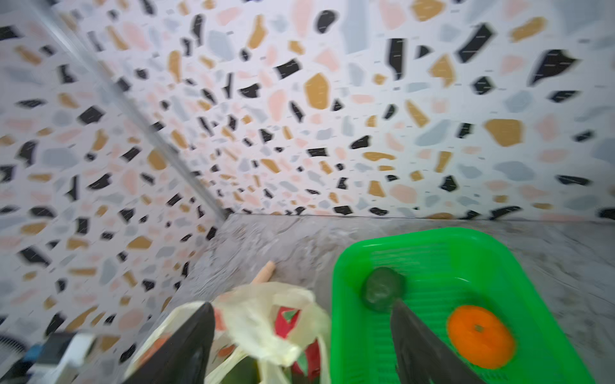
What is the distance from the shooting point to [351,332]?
35.2 centimetres

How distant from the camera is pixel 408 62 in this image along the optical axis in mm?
341

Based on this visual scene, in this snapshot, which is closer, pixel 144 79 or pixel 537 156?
pixel 537 156

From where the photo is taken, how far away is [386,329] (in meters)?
0.381

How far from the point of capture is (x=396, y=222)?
537 mm

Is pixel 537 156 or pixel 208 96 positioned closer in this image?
pixel 537 156

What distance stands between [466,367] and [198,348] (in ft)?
0.286

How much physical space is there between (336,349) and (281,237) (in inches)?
14.96

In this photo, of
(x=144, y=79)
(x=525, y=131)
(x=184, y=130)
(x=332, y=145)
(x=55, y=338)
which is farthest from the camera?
(x=184, y=130)

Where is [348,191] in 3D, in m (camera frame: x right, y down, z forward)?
(0.121, 0.003, 0.576)

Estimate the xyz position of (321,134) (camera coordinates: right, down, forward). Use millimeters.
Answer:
(42, -120, 489)

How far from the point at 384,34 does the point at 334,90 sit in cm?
11.5

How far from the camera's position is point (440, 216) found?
1.678 ft

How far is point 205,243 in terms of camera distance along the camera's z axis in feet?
2.794

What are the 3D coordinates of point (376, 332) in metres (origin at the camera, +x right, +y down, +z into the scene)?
(0.131, 0.237, 0.383)

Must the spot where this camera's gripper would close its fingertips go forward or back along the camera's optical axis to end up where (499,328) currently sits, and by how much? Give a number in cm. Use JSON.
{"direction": "forward", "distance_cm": 19.4}

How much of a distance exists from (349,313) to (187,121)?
2.028 ft

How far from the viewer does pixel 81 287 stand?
565 millimetres

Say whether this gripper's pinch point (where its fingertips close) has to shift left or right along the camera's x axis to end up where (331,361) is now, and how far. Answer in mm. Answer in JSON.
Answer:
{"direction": "right", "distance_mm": 41}

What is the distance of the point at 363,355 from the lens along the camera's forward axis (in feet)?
1.176

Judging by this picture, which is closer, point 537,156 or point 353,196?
point 537,156

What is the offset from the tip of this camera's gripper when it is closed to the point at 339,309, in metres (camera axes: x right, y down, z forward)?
(0.060, 0.131, 0.255)

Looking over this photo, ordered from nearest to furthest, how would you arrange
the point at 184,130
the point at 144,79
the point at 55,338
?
the point at 55,338 → the point at 144,79 → the point at 184,130

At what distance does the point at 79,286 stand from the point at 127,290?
11.0 cm

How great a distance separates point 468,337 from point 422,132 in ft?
1.017

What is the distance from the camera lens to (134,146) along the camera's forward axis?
2.192ft

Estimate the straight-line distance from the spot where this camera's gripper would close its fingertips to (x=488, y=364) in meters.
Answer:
0.351
